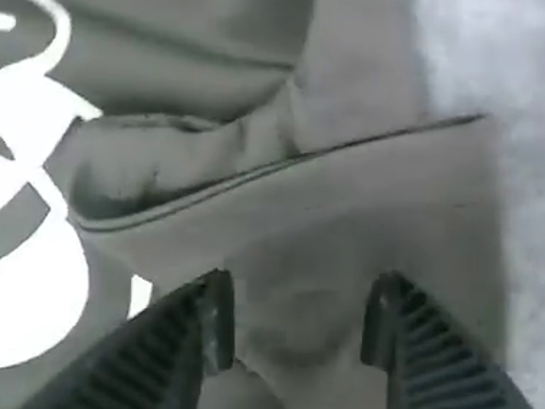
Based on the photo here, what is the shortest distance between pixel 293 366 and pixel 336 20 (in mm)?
80

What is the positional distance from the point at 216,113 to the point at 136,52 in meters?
0.020

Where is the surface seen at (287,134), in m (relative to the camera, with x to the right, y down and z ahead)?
(0.003, -0.015, 0.137)

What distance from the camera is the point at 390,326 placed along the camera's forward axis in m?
0.120

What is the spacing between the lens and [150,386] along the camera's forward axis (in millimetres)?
100

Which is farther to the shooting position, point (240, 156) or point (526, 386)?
point (526, 386)

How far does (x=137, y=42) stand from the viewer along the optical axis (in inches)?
5.14

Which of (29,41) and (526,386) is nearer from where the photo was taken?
(29,41)

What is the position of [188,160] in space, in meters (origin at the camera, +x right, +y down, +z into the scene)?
(-0.018, -0.009, 0.136)

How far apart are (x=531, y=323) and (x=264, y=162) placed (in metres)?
0.090

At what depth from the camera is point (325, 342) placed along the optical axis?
0.509ft

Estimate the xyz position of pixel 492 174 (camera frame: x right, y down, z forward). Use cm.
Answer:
(5.1, -0.7, 15.3)

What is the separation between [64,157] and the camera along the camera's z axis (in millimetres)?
136

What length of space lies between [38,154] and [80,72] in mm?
20

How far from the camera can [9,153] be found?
0.447 ft

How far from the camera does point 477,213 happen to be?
153 mm

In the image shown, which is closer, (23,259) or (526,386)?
(23,259)

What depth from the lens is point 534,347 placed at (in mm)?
180

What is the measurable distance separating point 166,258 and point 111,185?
2.0 cm

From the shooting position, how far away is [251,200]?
0.455 ft

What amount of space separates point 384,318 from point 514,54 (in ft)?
0.229
